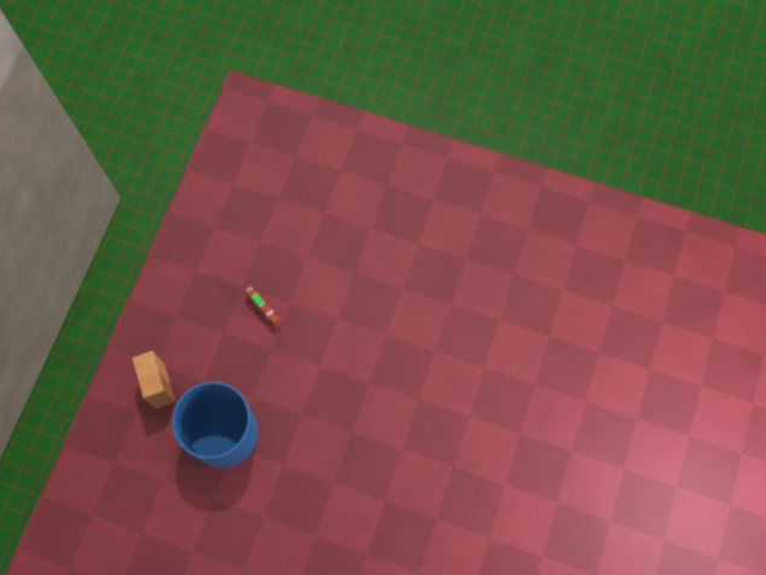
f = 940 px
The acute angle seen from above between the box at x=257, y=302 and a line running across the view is 49 deg.
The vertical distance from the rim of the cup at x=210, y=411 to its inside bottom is 8.2 cm.
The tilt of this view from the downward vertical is 18 deg.
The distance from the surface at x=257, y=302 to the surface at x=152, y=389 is 15.8 cm.
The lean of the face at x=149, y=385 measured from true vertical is 90 deg.
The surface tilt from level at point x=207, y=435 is 0 deg.
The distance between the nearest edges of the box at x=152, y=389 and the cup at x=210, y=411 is 2.6 cm.
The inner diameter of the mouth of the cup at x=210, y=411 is 7.6 cm.
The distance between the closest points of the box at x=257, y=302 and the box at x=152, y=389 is 12.4 cm.
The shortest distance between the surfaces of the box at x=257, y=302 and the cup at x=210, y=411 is 9.5 cm.
